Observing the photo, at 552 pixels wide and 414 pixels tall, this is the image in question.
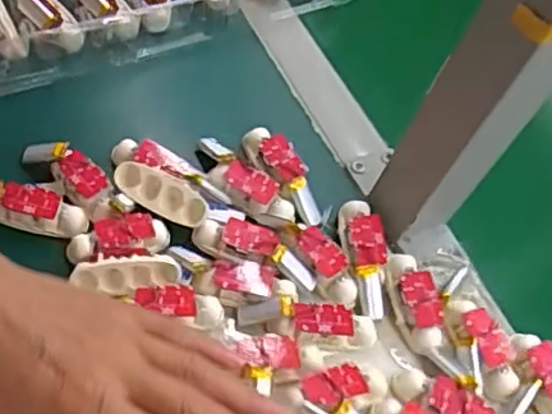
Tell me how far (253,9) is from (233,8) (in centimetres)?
1.7

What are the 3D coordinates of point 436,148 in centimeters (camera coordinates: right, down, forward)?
(9.1, -3.3, 44.9)

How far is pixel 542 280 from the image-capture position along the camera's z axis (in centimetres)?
84.0

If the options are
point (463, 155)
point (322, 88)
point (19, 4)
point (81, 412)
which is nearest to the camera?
point (81, 412)

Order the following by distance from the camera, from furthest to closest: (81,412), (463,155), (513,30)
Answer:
(463,155) > (513,30) > (81,412)

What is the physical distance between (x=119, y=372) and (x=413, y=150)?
243 millimetres

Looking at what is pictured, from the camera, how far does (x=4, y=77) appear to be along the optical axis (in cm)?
49.4

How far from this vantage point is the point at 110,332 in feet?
1.02

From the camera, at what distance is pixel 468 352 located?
450 mm

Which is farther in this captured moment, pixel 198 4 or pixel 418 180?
pixel 198 4

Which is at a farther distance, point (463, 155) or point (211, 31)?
point (211, 31)

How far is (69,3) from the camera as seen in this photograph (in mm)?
534

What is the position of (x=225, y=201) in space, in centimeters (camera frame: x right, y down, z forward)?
(-3.5, -0.4, 48.0)

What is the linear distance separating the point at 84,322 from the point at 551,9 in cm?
24.9

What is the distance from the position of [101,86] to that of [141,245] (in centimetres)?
14.5

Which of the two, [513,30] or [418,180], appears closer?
[513,30]

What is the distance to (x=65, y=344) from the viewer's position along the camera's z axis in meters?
0.30

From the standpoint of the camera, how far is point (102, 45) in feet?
1.76

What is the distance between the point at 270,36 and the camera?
1.950ft

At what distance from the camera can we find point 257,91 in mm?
549

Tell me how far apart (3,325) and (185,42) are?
31.3cm

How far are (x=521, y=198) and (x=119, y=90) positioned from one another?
0.50 metres

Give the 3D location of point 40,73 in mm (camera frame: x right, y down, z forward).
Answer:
(-170, -96, 504)
